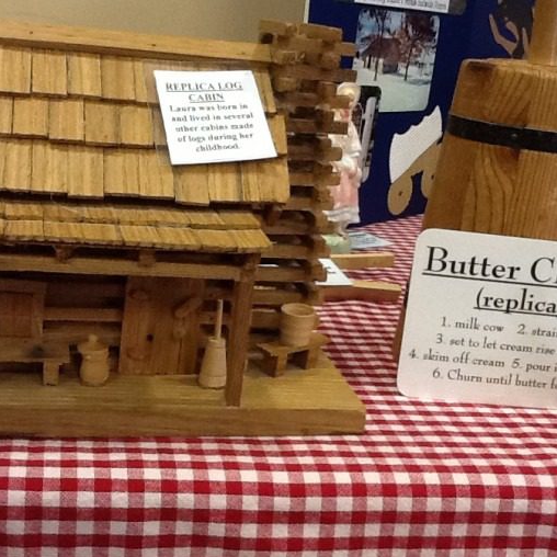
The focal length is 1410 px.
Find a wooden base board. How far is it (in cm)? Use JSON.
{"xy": [120, 406], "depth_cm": 120.5}
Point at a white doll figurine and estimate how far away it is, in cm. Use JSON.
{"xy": [347, 166], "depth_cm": 168.9}
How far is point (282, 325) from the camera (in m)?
1.317
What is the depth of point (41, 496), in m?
1.119
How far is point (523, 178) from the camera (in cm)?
127.7
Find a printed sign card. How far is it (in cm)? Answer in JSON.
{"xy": [514, 319], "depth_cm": 130.2}
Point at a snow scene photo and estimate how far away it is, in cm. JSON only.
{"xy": [397, 56], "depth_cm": 178.8}
